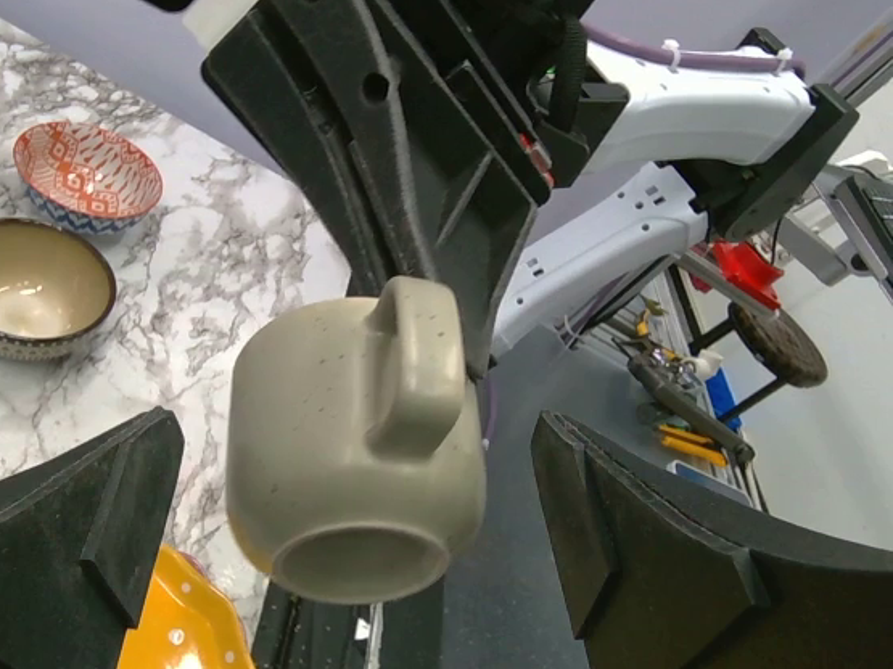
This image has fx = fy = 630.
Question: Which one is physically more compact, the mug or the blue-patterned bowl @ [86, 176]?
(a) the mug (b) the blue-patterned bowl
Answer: (a)

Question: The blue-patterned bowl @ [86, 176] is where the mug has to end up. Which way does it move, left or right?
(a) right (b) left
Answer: (b)

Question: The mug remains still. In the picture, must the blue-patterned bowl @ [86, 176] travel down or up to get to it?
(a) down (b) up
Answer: (a)

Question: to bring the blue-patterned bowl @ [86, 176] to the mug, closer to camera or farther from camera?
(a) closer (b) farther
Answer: (a)

